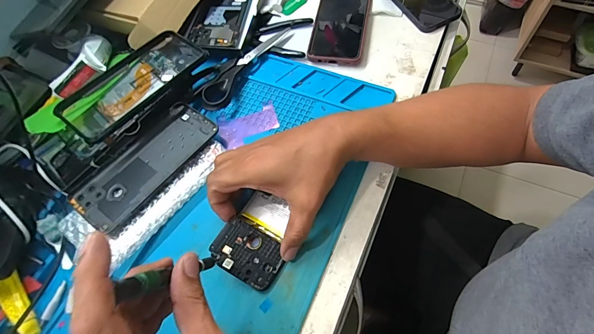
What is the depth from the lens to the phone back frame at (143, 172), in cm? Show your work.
Edges: (87, 222), (200, 113)
Real size across the line of sight ≈ 18.2 cm
Apparent size = √((200 − 87)² + (222 − 113)²) = 157 px
Focal length ≈ 330 px
Depth = focal length × real size / apparent size = 330 × 18.2 / 157 = 38.3 cm
